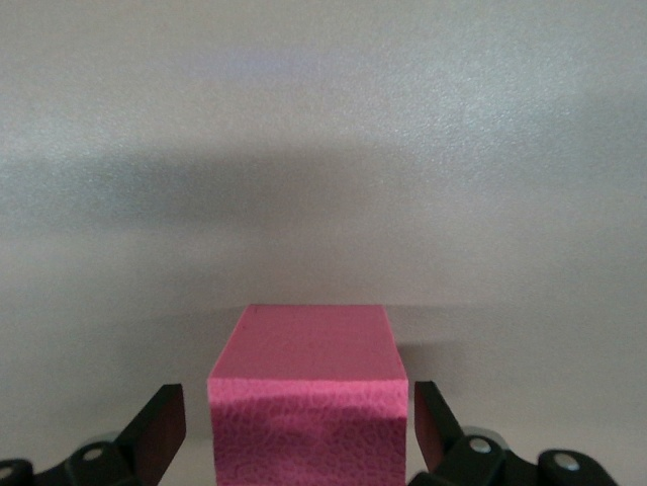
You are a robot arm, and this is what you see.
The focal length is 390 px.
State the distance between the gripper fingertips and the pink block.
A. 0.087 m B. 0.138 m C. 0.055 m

C

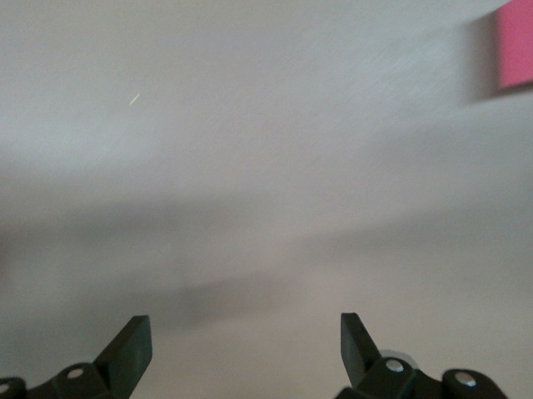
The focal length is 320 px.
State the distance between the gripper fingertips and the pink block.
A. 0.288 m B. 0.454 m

A

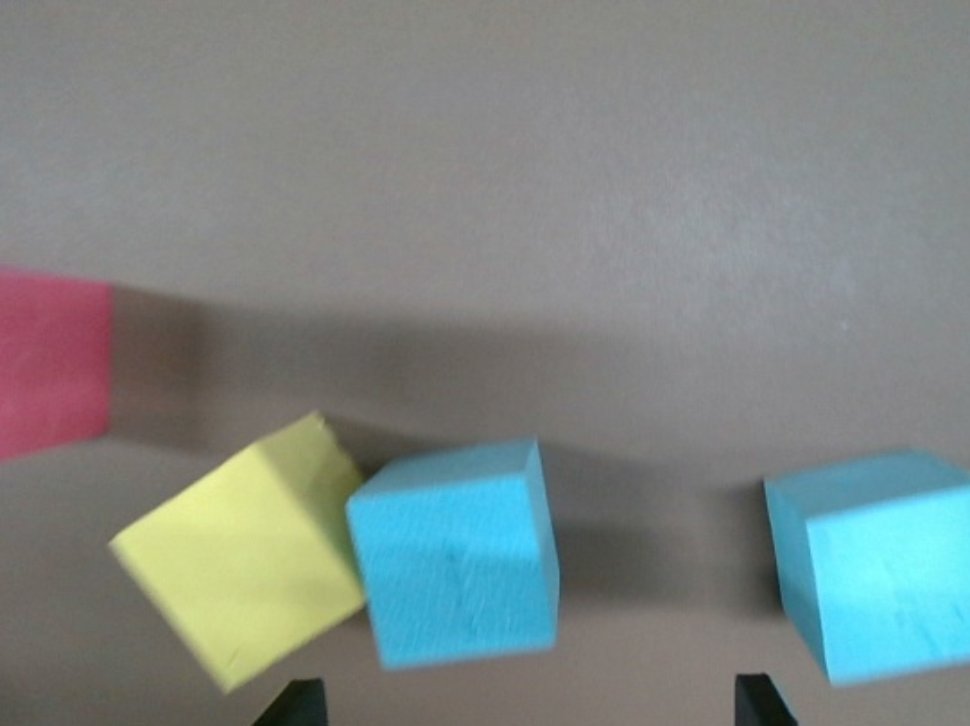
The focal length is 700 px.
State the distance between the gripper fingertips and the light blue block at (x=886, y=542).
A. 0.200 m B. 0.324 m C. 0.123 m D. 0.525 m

C

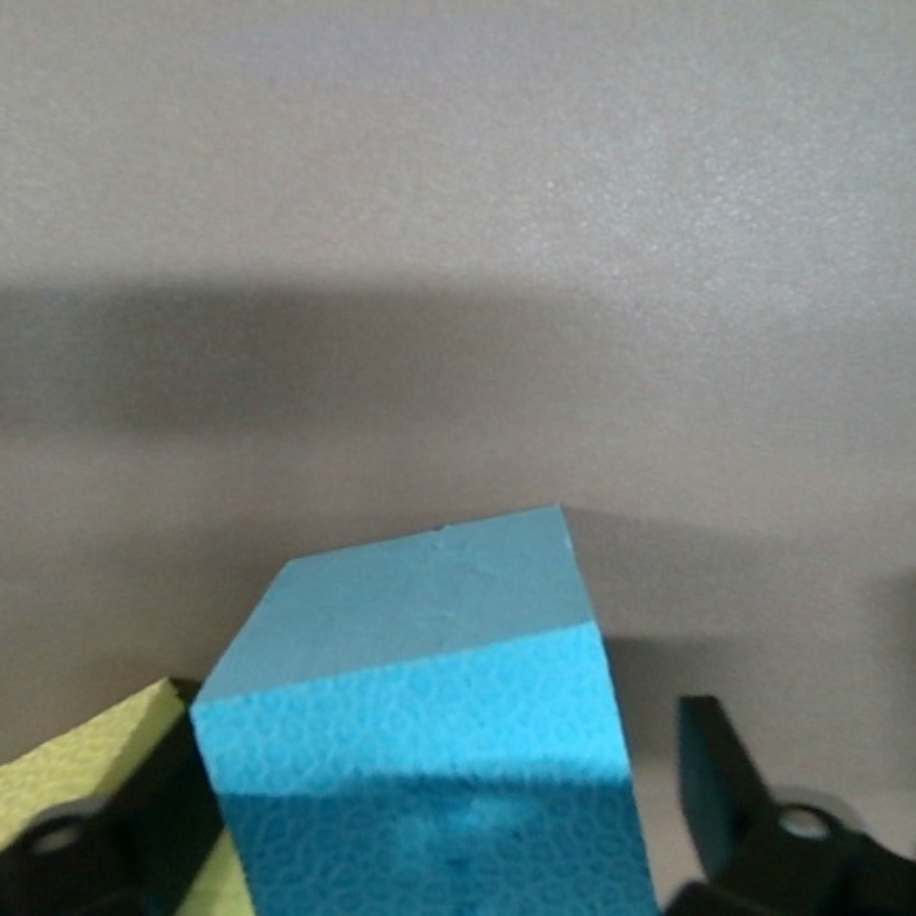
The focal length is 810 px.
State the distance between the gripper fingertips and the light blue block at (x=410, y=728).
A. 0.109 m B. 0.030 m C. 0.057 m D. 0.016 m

C

